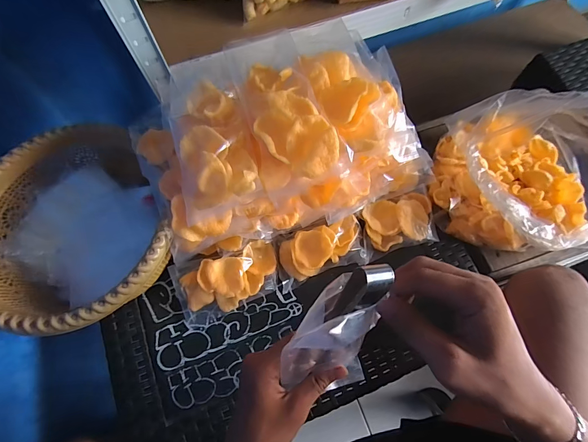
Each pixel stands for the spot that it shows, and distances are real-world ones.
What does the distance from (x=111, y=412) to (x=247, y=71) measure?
470mm

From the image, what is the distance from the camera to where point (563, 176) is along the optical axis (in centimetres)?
49.3

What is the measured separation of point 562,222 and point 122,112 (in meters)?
1.061

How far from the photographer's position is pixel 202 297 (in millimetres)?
471

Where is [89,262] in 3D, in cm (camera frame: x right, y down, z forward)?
(-29.2, 5.9, 47.2)

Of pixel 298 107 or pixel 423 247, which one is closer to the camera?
pixel 298 107

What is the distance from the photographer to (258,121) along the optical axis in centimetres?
34.4

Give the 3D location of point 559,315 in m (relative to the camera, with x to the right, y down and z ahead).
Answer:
(0.307, 0.109, 0.383)

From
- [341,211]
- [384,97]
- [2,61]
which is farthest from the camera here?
[2,61]

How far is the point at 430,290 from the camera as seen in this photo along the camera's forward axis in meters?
0.231

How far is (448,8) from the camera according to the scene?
0.502 m

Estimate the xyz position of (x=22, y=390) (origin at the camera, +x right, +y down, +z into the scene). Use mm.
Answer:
(-373, 233, 454)

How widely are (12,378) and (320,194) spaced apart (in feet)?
1.570

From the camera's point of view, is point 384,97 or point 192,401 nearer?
point 384,97

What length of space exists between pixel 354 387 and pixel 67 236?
455 millimetres

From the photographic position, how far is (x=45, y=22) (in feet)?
2.378

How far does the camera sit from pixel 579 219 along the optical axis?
1.493 ft

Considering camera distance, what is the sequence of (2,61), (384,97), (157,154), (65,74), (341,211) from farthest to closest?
(65,74), (2,61), (341,211), (157,154), (384,97)

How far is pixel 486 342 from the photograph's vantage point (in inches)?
8.29

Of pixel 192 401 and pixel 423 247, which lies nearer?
pixel 192 401

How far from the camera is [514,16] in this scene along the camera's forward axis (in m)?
0.986

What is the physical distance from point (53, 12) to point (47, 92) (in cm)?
17.8

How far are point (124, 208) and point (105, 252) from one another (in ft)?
0.231
